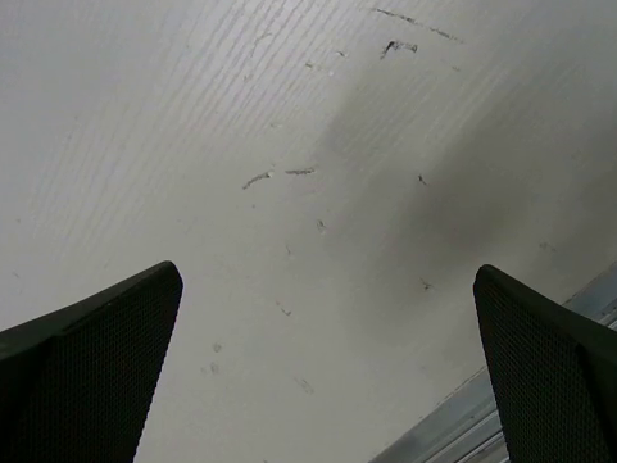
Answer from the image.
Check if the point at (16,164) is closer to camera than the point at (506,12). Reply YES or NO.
NO
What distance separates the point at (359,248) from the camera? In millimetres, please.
~229 millimeters
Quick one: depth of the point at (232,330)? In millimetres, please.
~269 millimeters
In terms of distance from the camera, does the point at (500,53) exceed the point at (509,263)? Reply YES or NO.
NO
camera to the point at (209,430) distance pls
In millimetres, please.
~305 millimeters
